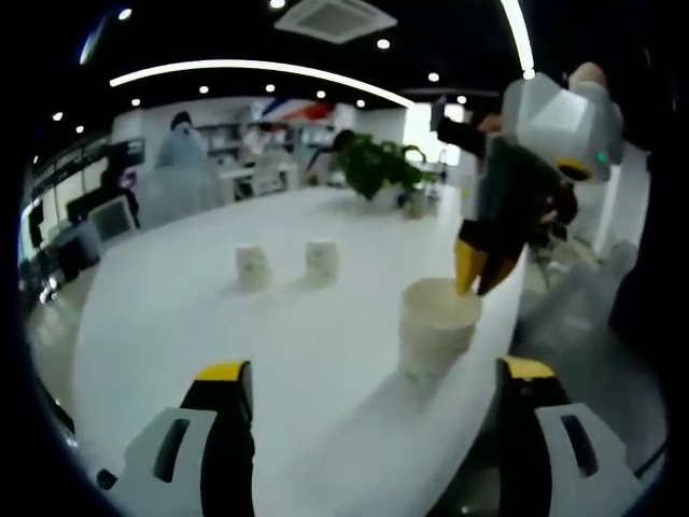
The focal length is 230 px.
Weighing the spot at pixel (209, 364) against the spot at pixel (452, 221) for camera distance, the nearer is the spot at pixel (209, 364).
Out of the spot at pixel (514, 164) and the spot at pixel (375, 235), closest to the camera is the spot at pixel (514, 164).
In this photo, of the spot at pixel (391, 89) and the spot at pixel (331, 71), the one closer to the camera is the spot at pixel (331, 71).
The camera is separated from the spot at pixel (299, 203) by 973 mm.
In the real scene, the spot at pixel (452, 221) and the spot at pixel (209, 364) are separated by 880 mm, point to point.
